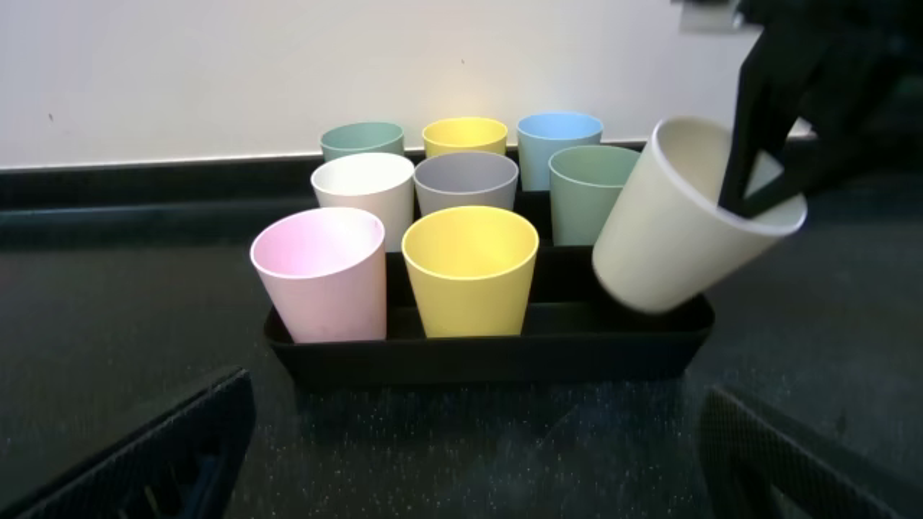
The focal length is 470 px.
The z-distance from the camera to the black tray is 25 centimeters.
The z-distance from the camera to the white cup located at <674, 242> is 22 centimeters.
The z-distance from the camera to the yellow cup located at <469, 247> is 29 centimeters.
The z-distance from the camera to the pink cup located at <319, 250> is 29 centimeters.
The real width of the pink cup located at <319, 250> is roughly 6 centimeters.
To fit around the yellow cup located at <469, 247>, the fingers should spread 7 centimeters.
